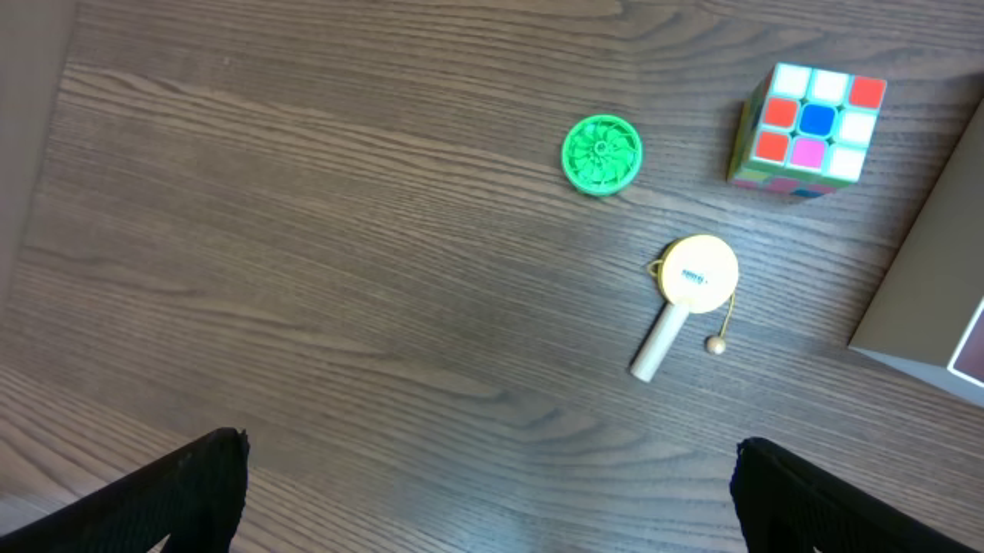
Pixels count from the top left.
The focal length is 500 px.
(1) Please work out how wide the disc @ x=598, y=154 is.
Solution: 5.2cm
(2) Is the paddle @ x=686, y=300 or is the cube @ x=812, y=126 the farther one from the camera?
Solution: the paddle
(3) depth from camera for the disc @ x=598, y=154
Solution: 32.3cm
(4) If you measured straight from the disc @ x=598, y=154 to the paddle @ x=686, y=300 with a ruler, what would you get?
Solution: 10.9cm
